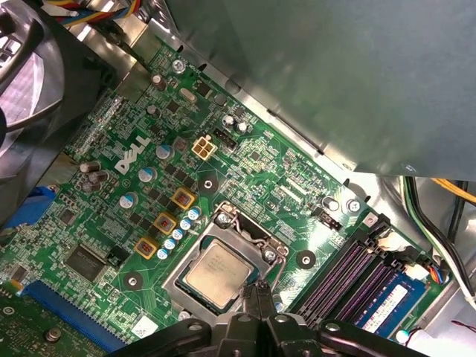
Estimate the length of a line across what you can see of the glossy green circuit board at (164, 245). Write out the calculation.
Actual span ≈ 15.8 cm
Edges: (103, 325), (262, 121)
Apparent span = √((262 − 103)² + (325 − 121)²) = 259 px
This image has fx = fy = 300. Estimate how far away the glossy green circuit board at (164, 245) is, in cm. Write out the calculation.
Depth = focal length × actual span / apparent span = 300 × 15.8 / 259 = 18.3 cm
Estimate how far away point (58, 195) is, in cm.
17.5
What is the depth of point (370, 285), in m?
0.17
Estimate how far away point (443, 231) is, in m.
0.19
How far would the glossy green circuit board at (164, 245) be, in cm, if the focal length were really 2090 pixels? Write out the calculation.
Depth = focal length × actual span / apparent span = 2090 × 15.8 / 259 = 127.5 cm
